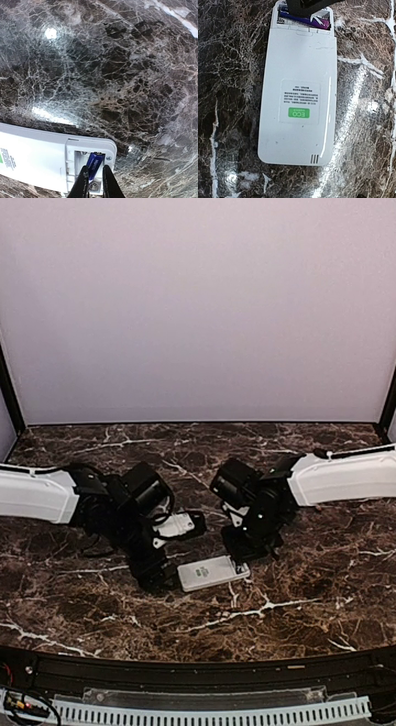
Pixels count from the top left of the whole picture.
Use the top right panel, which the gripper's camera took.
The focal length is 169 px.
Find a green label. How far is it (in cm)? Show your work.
Position in the image: (299, 113)
Edges: (288, 112), (309, 113)
Span in pixels = sqrt((309 - 288)**2 + (113 - 112)**2) = 21 px
True span ~ 1.5 cm
Depth = focal length * true span / span in pixels = 169 * 1.5 / 21 = 12.1 cm
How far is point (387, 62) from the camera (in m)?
0.14
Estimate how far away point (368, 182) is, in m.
0.14
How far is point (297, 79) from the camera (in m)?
0.12
